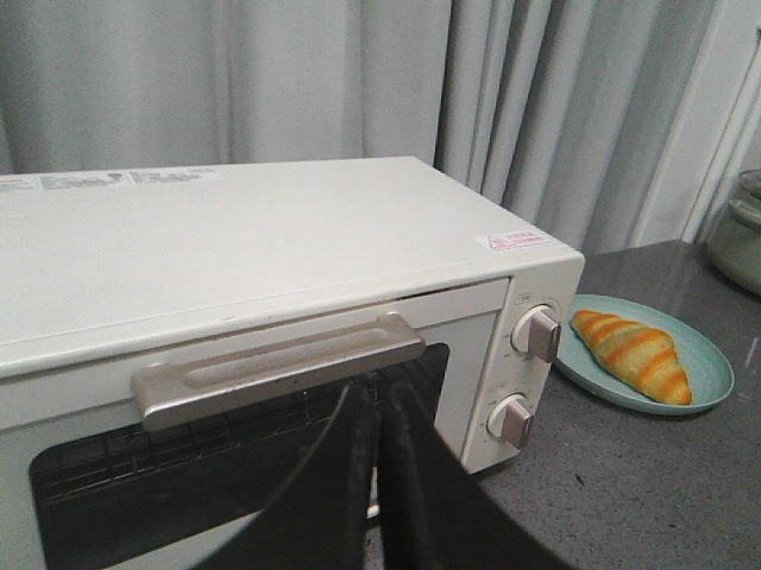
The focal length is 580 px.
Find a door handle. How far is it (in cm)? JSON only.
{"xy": [175, 394], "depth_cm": 23.2}
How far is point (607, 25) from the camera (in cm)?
70.3
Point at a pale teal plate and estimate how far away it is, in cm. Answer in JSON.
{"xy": [709, 371], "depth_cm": 61.0}
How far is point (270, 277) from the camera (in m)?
0.30
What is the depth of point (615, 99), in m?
0.75
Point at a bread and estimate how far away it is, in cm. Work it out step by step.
Location: (637, 353)
Endpoints: (620, 379), (649, 327)
Span in pixels = √((649 - 620)² + (379 - 327)²) = 60 px
Physical span ≈ 6.3 cm
Depth = focal length · physical span / span in pixels = 580 · 6.3 / 60 = 60.9 cm
